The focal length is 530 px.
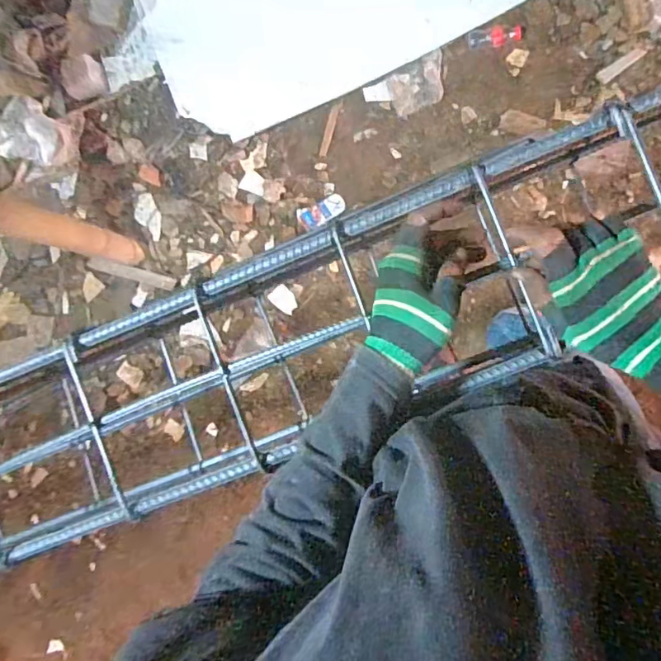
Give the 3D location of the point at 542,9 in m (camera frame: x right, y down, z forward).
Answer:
(0.591, -0.892, 1.345)

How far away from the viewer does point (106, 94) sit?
1.636 meters

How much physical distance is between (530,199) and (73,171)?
136.2 cm

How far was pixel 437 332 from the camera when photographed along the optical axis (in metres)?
0.432

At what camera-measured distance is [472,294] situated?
4.371ft

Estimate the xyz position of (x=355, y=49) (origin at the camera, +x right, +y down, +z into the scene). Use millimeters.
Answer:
(119, -1202, 2178)

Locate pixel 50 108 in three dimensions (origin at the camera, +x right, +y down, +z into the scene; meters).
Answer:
(-0.818, -0.674, 1.659)

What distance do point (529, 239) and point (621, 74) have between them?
1202 millimetres

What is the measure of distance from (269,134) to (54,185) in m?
0.686

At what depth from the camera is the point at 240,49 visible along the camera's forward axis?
78.63 inches

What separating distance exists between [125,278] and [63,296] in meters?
0.227

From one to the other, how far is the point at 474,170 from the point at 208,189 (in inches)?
47.77

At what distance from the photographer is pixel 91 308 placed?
1.687 meters

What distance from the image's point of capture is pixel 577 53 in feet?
4.357

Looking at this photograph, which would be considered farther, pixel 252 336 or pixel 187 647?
pixel 252 336

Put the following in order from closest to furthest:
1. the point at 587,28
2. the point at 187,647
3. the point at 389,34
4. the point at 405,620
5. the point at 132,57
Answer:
the point at 405,620 < the point at 187,647 < the point at 587,28 < the point at 132,57 < the point at 389,34

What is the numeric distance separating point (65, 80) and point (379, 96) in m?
0.929

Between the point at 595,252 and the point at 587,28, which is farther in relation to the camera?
the point at 587,28

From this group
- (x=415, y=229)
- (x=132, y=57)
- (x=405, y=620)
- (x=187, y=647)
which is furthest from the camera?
(x=132, y=57)

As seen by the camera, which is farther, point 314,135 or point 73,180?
point 73,180

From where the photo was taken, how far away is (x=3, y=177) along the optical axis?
1.726 metres

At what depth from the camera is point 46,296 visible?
1717 millimetres

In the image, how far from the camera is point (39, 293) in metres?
1.726
